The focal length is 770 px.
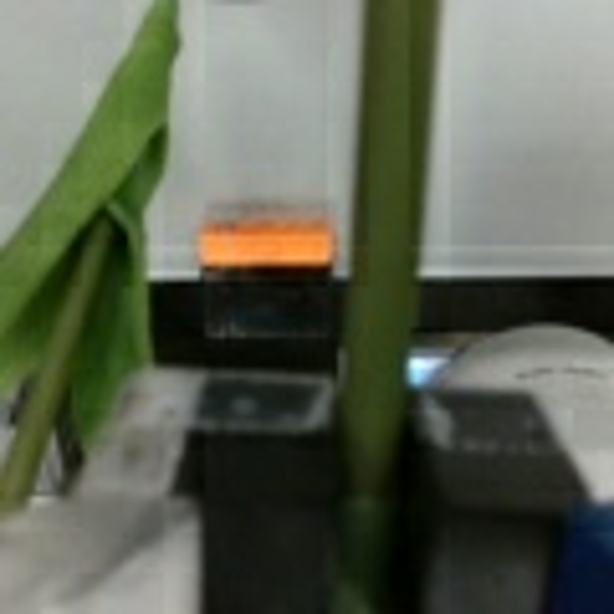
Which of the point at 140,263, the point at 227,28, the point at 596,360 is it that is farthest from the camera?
the point at 596,360

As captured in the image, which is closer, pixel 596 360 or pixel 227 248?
pixel 227 248

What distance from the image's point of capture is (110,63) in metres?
0.32

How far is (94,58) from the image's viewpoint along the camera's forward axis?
31.8 centimetres

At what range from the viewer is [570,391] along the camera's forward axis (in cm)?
44.7

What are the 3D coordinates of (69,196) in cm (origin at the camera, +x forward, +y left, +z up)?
(12.7, 4.3, 2.2)

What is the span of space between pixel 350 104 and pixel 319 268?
7.0cm

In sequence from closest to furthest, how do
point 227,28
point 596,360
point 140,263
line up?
1. point 140,263
2. point 227,28
3. point 596,360

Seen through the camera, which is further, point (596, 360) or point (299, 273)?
point (596, 360)

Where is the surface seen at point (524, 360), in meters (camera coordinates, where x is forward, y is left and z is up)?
(0.465, -0.115, -0.018)

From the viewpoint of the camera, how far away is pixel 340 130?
327mm

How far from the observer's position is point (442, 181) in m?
0.34

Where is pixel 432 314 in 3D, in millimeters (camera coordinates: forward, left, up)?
(1107, -144, 24)

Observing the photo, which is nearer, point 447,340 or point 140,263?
point 140,263

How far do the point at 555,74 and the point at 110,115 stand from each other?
0.23 meters

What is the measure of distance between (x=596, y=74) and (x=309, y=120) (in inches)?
4.59

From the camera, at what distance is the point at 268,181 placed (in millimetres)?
339

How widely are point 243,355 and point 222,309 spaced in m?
1.23

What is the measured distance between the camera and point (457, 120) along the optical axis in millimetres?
324

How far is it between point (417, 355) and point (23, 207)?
259 mm

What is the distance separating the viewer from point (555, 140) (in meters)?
0.33

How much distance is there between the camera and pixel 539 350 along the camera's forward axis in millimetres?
468
